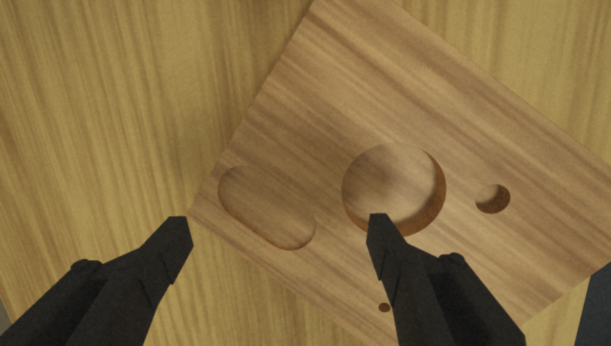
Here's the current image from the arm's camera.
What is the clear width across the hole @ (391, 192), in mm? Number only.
52

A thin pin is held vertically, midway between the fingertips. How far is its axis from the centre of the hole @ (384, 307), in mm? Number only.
81

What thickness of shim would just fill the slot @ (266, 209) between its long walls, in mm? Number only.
34

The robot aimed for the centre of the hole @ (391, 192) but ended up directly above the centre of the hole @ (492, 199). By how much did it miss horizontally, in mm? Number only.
47

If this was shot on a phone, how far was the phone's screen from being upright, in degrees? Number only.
73

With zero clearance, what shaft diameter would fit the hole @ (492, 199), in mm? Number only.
15

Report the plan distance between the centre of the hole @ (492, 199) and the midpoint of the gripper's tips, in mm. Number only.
101

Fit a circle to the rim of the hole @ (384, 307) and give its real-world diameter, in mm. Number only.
7

